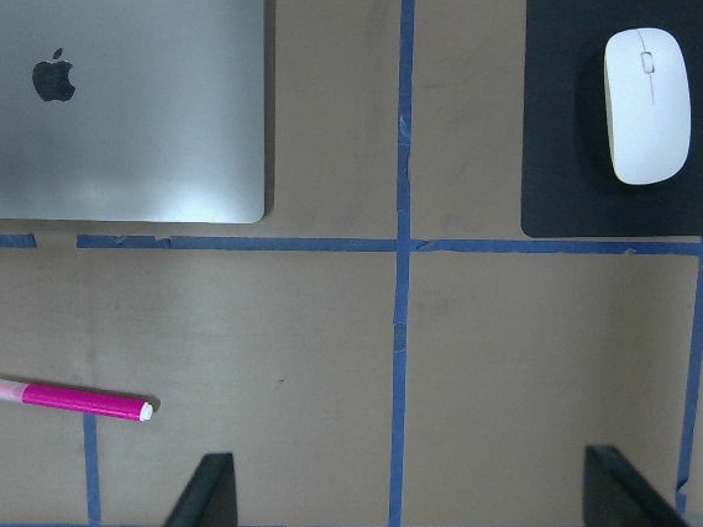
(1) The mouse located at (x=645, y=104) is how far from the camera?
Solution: Looks like 40.3 centimetres.
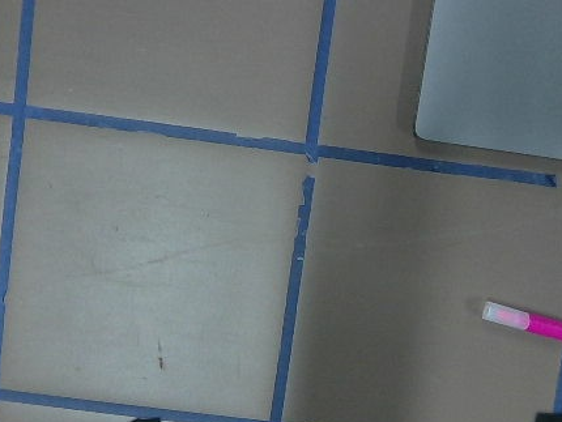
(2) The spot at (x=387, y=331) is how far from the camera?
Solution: Looks like 51.0 centimetres.
